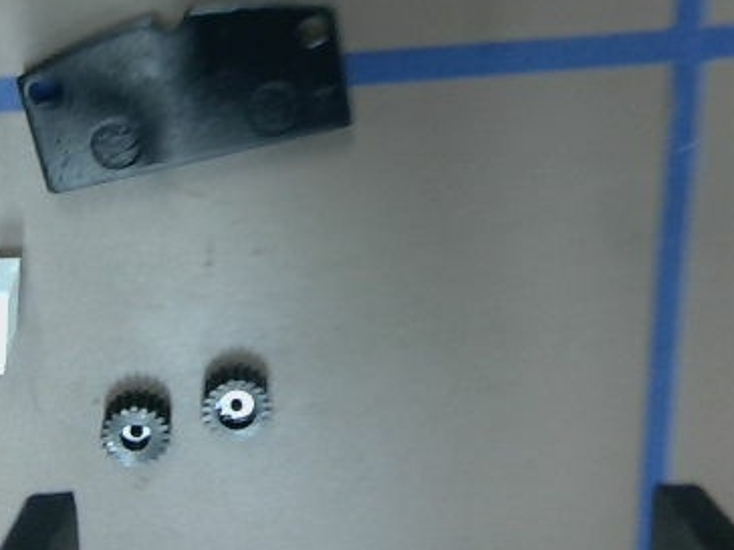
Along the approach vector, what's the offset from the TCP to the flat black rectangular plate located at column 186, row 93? Approx. 10.8 cm
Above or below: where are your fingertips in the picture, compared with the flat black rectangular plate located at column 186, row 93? Below
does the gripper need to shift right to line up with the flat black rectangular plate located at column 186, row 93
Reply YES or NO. NO
